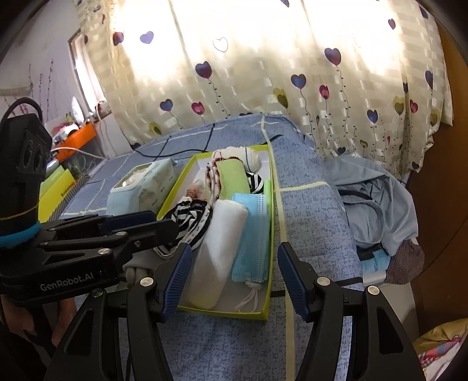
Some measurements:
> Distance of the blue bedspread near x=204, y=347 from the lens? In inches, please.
Roughly 5.0 in.
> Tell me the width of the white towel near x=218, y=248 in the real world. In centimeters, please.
Roughly 3.0 cm.
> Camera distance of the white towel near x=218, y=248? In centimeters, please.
Roughly 14.3 cm.
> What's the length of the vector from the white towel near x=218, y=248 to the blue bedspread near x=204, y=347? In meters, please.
Roughly 0.103 m.
